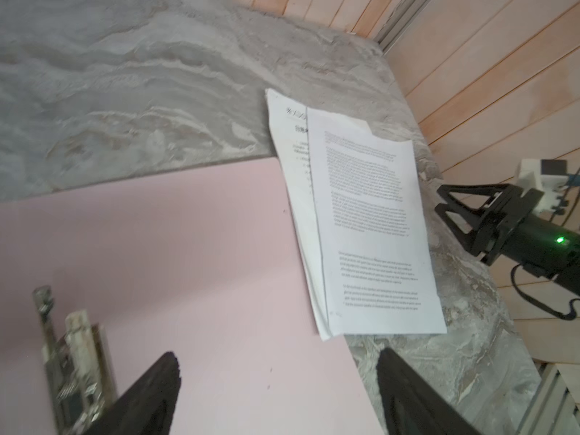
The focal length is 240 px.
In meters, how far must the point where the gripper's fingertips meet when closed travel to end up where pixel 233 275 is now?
0.152

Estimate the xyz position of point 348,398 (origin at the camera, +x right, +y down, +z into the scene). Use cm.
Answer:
(6.0, 17.6, 25.2)

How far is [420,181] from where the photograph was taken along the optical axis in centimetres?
47.0

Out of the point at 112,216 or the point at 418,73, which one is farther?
the point at 418,73

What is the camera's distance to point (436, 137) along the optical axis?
58.3 cm

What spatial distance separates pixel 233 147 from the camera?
29.1cm

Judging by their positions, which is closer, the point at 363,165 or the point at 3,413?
the point at 3,413

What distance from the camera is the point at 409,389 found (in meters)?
0.073

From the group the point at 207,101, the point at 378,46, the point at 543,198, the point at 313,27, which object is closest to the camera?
the point at 207,101

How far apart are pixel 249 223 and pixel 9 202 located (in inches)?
7.54

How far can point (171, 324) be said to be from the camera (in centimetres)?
19.7

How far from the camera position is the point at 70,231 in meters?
0.185

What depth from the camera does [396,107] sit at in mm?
522

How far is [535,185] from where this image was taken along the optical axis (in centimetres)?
33.4

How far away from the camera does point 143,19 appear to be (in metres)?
0.291

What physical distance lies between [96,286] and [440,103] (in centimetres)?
68.2

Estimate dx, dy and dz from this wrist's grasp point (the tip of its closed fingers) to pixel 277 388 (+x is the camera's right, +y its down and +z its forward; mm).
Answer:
(-6, 94, 128)

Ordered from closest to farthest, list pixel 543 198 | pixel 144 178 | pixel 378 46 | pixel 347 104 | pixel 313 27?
pixel 144 178, pixel 543 198, pixel 347 104, pixel 313 27, pixel 378 46

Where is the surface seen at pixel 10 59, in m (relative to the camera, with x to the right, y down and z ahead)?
(-0.250, -0.132, 0.208)

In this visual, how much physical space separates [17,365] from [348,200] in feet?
1.161

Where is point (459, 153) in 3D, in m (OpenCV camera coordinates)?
(0.368, -0.128, 0.554)

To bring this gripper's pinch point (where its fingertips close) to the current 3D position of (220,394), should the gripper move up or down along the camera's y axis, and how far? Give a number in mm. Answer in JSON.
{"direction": "down", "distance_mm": 85}

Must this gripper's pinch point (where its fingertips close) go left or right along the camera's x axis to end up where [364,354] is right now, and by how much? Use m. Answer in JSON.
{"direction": "right", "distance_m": 0.092}

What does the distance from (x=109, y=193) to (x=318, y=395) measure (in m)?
0.264

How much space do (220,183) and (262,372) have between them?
0.592 feet

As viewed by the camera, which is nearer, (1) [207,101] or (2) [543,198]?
(1) [207,101]

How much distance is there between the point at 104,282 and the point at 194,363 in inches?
3.71
